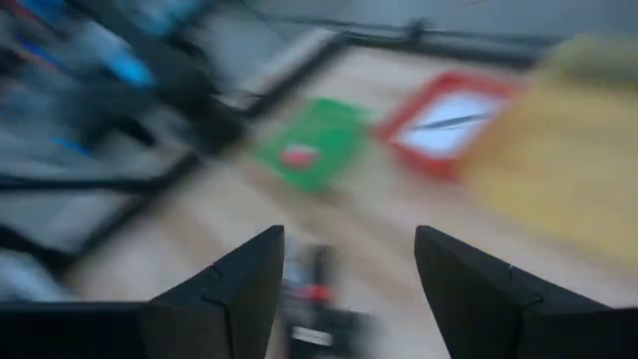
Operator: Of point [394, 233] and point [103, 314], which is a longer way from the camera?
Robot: point [394, 233]
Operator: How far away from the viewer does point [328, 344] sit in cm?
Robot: 31.4
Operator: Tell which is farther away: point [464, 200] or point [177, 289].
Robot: point [464, 200]
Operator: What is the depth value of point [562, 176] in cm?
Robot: 36.4
